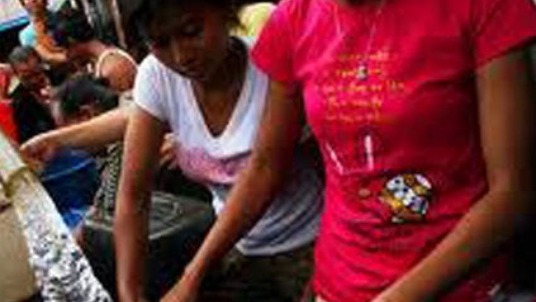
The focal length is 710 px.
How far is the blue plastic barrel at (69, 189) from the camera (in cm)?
293.4
